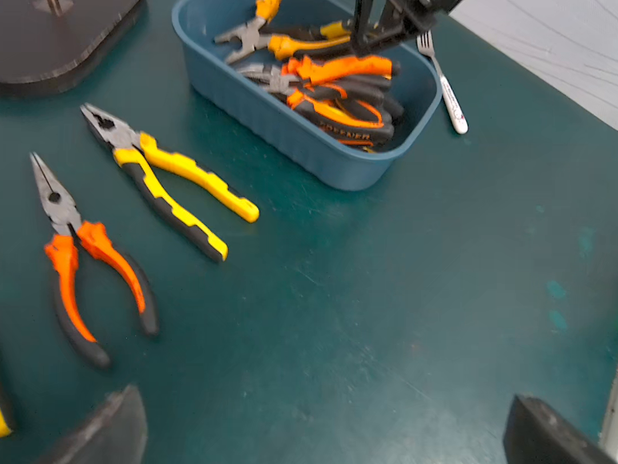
How much do the fingers need to go left or right to get in line with the orange-black pliers @ column 59, row 206? [mm] Just the number. Count right as positive. -191
I want to know the distance between the gripper fingertips and the blue plastic box @ column 219, row 6. [mm] Just the number. 396
Which way should I jog the tool to line it up with the fork @ column 455, row 108, left or right? right
After going 800 mm forward, am I still short of the fork @ column 455, row 108? No
